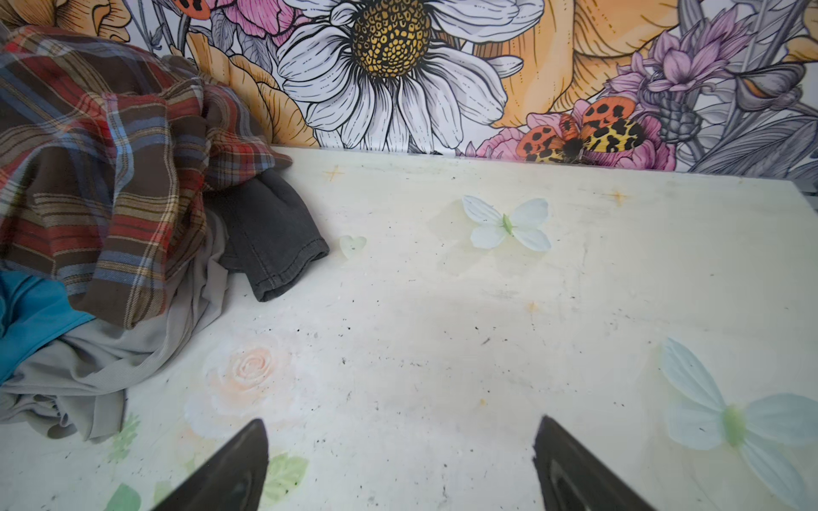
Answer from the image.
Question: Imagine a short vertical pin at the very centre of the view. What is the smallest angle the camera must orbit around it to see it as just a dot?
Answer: 38°

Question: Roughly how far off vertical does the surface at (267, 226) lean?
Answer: 63°

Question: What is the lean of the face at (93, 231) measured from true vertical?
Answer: 23°

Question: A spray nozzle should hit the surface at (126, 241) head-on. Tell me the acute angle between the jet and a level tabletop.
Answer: 72°

